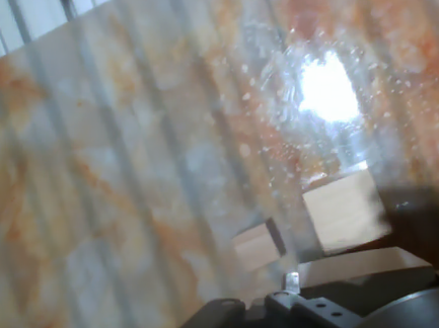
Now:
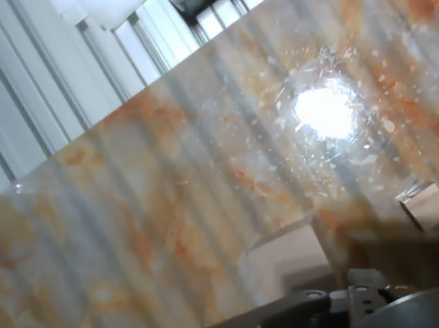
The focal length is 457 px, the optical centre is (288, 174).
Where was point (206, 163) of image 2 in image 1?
[52, 148]
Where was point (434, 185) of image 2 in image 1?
[264, 225]
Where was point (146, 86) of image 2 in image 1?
[7, 53]
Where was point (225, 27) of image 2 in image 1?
[95, 5]
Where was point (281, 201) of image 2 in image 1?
[120, 205]
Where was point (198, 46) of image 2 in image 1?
[65, 20]
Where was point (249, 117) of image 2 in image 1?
[104, 109]
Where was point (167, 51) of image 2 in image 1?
[35, 21]
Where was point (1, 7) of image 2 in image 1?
out of view
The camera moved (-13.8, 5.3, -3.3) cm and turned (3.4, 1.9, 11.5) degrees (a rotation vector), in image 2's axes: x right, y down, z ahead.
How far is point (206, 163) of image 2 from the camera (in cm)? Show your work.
In image 1: (52, 148)
Lens distortion: small
Without the rotation = (52, 148) rotated by (-3.4, -1.9, -11.5) degrees = (34, 225)
Disparity in x = 34 - 206 = -172 px
Pixels from centre = 34 - 288 = -254 px
Depth = (focal length * move right - pixels from centre * move ahead) / disparity = (457 * (-13.8) - (-254) * (-3.3)) / (-172) = (-6306.6 - 838.2) / (-172) = -7144.8 / (-172) = 41.5 cm
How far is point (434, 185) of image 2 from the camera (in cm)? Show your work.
In image 1: (264, 225)
Lens distortion: small
Without the rotation = (264, 225) rotated by (-3.4, -1.9, -11.5) degrees = (262, 258)
Disparity in x = 262 - 434 = -172 px
Pixels from centre = 262 - 288 = -26 px
Depth = (focal length * move right - pixels from centre * move ahead) / disparity = (457 * (-13.8) - (-26) * (-3.3)) / (-172) = (-6306.6 - 85.8) / (-172) = -6392.4 / (-172) = 37.2 cm
